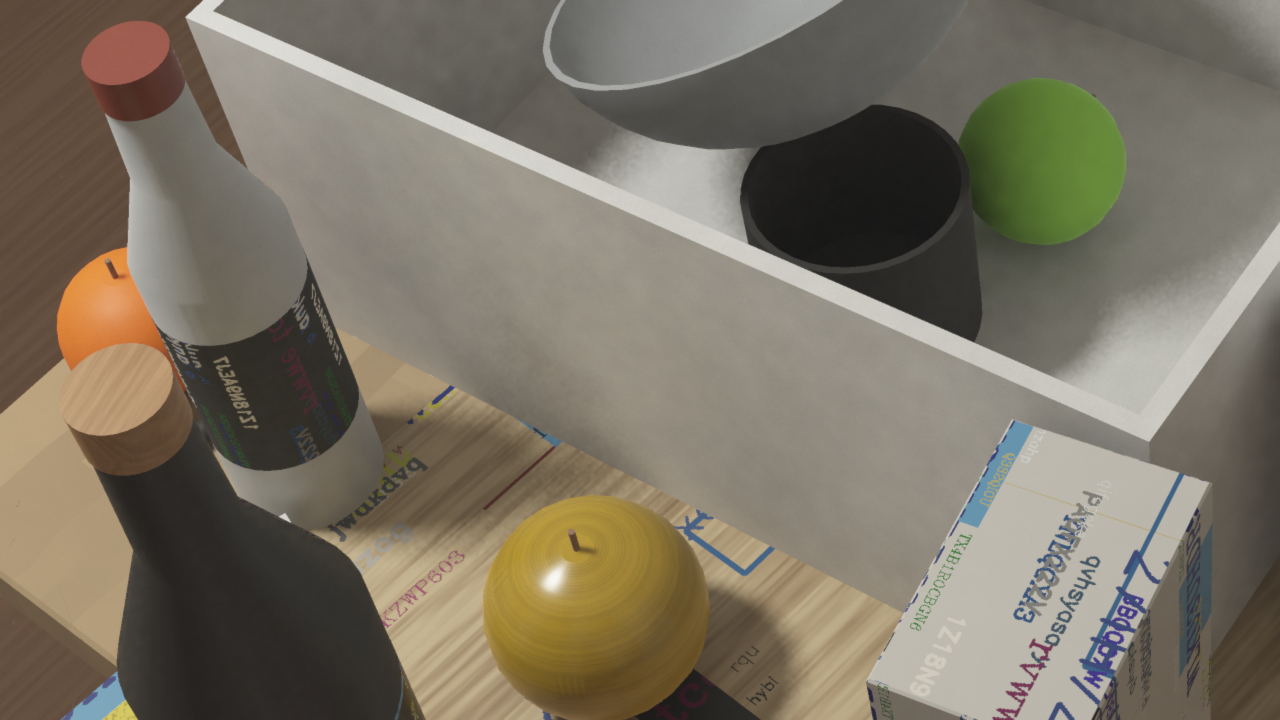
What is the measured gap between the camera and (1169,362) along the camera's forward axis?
973 mm

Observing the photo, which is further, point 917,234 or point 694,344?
point 917,234

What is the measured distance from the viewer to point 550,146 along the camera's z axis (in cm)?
110.2

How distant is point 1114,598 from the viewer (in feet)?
2.344

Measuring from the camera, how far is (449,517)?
98.7 cm

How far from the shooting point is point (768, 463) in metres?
0.906

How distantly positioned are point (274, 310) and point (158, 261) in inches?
1.81

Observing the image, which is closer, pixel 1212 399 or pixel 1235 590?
pixel 1212 399

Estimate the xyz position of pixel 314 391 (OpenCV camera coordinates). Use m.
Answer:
(-0.121, 0.012, 0.944)

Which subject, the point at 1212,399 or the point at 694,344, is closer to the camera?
the point at 1212,399

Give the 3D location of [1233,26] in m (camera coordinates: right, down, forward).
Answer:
(0.243, -0.136, 1.041)

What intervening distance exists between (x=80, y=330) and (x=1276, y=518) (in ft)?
1.528

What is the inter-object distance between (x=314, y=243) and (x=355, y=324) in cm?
4.7

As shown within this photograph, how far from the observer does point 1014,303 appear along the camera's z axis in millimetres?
1004

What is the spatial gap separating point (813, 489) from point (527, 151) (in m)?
0.157

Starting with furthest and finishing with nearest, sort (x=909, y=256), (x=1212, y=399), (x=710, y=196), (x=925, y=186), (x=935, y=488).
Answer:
(x=710, y=196) > (x=925, y=186) > (x=909, y=256) > (x=935, y=488) > (x=1212, y=399)

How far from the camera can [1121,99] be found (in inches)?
41.88

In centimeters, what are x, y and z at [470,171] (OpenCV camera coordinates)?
(-5.9, -6.6, 88.7)

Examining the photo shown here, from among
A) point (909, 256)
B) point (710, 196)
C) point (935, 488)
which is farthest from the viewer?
point (710, 196)

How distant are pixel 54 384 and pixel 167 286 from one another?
0.198m

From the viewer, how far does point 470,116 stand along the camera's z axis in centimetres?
109.6

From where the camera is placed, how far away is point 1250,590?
0.901 m

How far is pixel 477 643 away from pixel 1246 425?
29.8 cm
